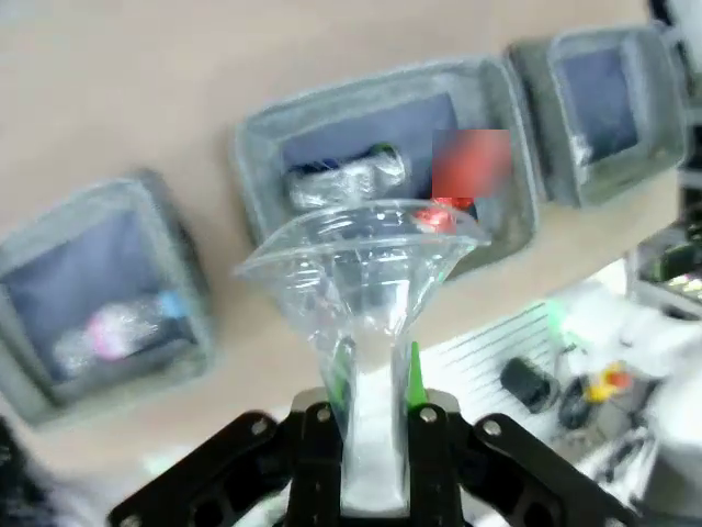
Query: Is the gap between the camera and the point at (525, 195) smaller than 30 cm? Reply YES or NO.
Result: NO
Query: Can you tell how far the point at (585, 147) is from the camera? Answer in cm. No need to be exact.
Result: 49
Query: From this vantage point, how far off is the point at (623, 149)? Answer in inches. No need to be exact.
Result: 20
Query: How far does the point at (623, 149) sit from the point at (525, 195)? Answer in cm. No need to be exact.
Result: 28
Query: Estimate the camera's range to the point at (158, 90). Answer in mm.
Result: 353
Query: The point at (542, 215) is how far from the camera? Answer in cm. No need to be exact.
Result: 51
